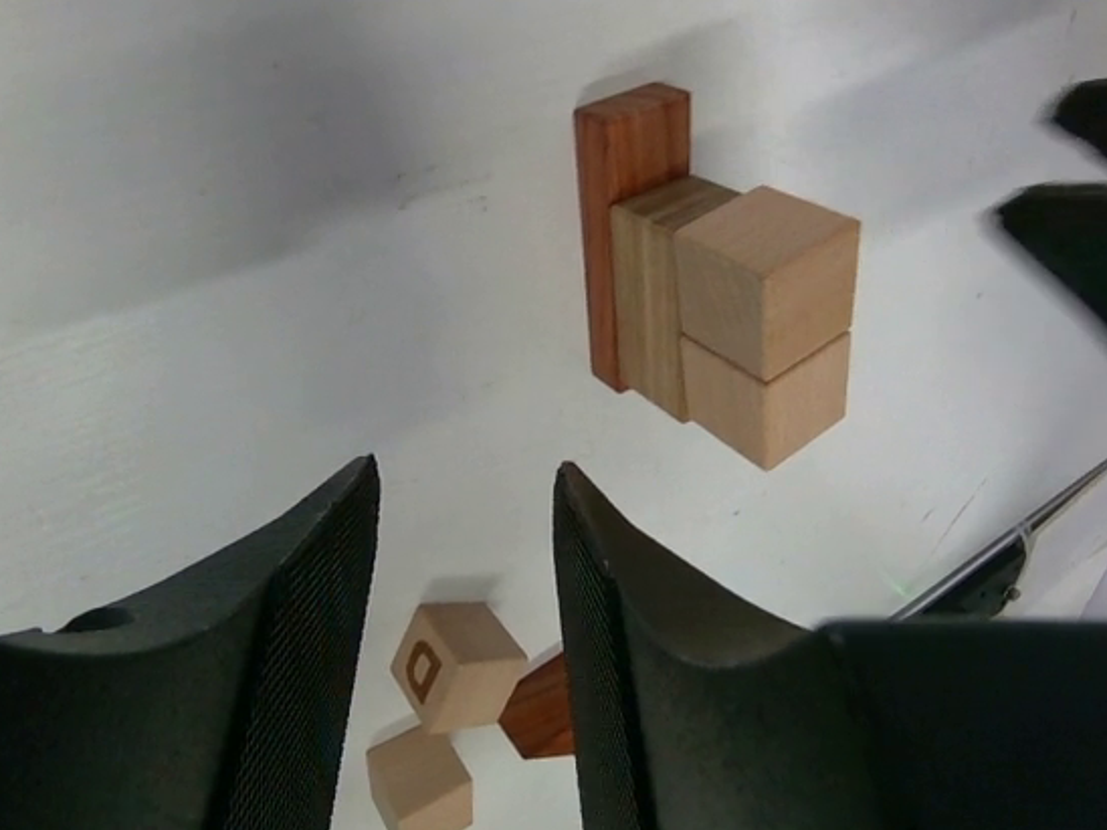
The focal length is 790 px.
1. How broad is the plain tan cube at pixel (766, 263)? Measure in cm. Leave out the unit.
4.0
